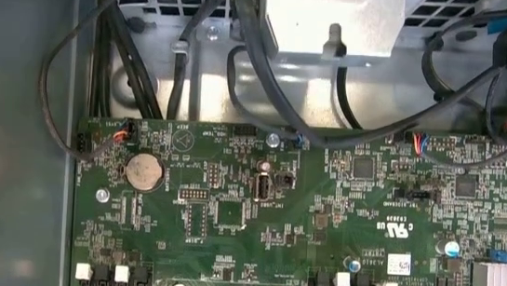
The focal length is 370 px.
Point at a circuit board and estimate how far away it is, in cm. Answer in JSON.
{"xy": [234, 213], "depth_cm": 20.8}
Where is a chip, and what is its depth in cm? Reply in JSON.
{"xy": [363, 164], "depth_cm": 20.7}
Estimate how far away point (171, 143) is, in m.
0.209
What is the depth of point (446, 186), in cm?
20.6
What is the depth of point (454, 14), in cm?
19.7
